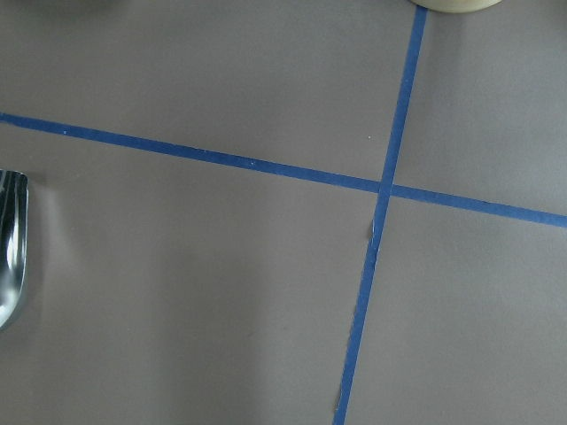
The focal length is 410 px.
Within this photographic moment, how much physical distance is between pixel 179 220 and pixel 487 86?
0.29m

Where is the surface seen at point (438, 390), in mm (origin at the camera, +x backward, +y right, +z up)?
(-363, 137, -160)

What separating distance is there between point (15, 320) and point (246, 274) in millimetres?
217

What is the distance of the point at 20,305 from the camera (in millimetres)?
372

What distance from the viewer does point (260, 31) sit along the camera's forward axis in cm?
35.6

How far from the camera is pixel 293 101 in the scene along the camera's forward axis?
14.06 inches

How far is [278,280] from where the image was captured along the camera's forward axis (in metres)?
0.36

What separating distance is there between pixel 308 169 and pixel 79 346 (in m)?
0.26

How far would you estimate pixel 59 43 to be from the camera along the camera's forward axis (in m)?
0.36

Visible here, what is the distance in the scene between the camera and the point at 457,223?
1.170 feet

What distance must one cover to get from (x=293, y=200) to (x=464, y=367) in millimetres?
211

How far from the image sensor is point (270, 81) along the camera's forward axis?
0.36 metres

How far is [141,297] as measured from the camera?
0.37 metres

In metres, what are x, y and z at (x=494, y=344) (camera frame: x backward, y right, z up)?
(-0.360, 0.185, -0.118)

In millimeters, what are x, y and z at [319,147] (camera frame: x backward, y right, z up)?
(-358, 30, 56)

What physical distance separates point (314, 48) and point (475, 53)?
138 millimetres

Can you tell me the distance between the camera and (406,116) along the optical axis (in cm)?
35.5

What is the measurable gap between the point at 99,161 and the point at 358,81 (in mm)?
239
